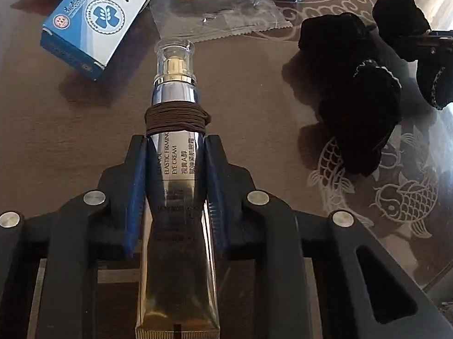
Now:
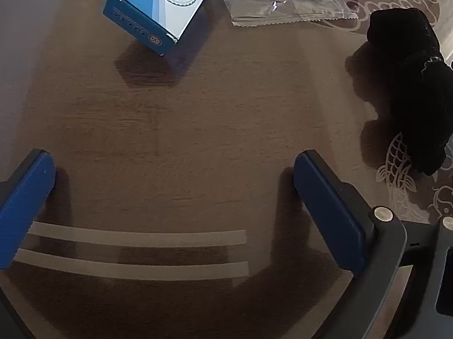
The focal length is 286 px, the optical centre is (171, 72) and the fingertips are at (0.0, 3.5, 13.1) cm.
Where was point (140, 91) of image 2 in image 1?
[79, 114]
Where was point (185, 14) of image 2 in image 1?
[112, 41]
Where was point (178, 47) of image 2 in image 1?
[113, 70]
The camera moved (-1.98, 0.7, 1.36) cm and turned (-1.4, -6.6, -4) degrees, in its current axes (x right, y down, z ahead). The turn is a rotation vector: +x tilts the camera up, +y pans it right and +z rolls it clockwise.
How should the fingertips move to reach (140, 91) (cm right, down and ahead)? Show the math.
In image 1: (79, 114)
Lens distortion: too large to triangulate
Estimated depth ≈ 14.2 cm
Right of the camera = (x - centre x) × depth / focal length = (140 - 171) × 14.2 / 286 = -1.5 cm
Down from the camera = (y - centre y) × depth / focal length = (91 - 72) × 14.2 / 286 = 0.9 cm
Offset = (right, down, depth) - fingertips = (-1.5, 0.9, 14.2) - (0.0, 3.5, 13.1) = (-1.5, -2.6, 1.1) cm
If I closed now, would that point be between the fingertips? no
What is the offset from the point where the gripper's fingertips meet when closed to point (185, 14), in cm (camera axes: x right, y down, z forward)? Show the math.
In image 1: (112, 41)
Lens distortion: small
Without the rotation = (112, 41) rotated by (1.4, 6.6, 4) degrees = (148, 32)
Shift in x = 148 - 185 = -37 px
Pixels from centre = 148 - 171 = -23 px
Depth = (focal length × move right - pixels from centre × move ahead) / shift = (286 × (-1.98) - (-23) × 1.36) / (-37) = (-566.28 - (-31.28)) / (-37) = -535 / (-37) = 14.5 cm
Right of the camera = (x - centre x) × depth / focal length = (185 - 171) × 14.5 / 286 = 0.7 cm
Down from the camera = (y - centre y) × depth / focal length = (14 - 72) × 14.5 / 286 = -2.9 cm
Offset = (right, down, depth) - fingertips = (0.7, -2.9, 14.5) - (0.0, 3.5, 13.1) = (0.7, -6.4, 1.4) cm
If I closed now, would that point be between the fingertips? no
